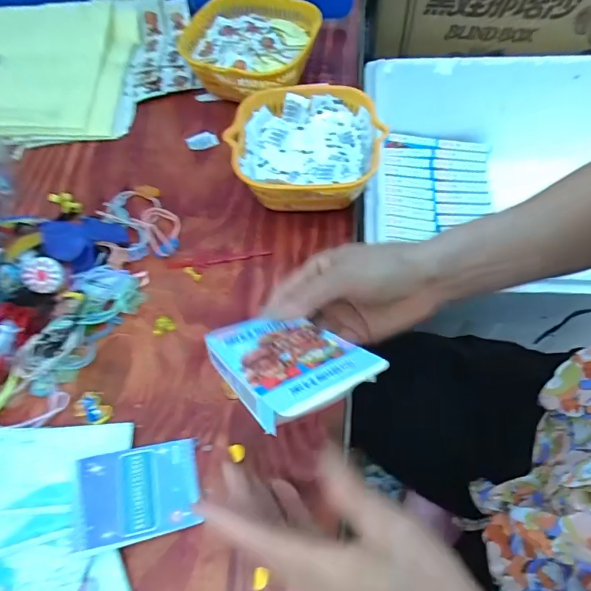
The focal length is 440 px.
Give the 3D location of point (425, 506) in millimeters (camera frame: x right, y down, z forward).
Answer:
(145, 236, 478)

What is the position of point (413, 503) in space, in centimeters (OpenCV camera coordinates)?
(13.4, 23.6, 48.6)

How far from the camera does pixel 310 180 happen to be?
42.6 cm

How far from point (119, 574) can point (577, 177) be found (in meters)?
0.45

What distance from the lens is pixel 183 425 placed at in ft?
1.15

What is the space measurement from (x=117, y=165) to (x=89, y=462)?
32.3 centimetres

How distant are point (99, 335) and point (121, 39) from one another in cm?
40.9

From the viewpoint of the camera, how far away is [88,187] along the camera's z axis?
0.48 meters

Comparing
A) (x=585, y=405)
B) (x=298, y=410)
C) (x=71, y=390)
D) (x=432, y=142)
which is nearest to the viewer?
(x=298, y=410)

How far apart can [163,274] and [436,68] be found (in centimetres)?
53.9

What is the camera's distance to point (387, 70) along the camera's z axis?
684 millimetres

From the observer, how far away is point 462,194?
0.73 metres

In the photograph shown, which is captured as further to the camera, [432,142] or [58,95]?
[432,142]

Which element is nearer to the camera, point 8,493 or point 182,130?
point 8,493

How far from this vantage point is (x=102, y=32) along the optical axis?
0.56m

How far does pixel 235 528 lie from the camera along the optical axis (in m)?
0.22

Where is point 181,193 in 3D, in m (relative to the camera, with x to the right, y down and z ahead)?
(-0.122, -0.109, 0.472)

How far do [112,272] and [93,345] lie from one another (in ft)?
0.24

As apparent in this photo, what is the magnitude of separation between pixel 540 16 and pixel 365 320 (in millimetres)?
622

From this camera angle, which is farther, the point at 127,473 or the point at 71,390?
the point at 71,390

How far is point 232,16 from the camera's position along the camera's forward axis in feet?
1.77

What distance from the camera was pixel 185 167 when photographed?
1.612 feet

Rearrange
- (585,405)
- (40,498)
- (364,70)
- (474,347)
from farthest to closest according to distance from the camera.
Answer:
(364,70)
(474,347)
(40,498)
(585,405)
